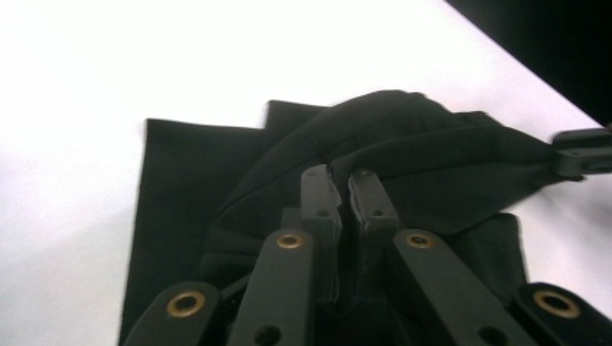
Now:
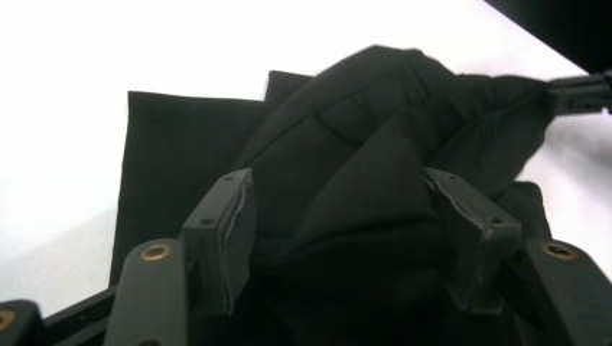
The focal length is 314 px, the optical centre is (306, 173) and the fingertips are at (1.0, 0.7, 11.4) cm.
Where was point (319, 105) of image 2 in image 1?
[324, 143]
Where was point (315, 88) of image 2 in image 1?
[321, 126]
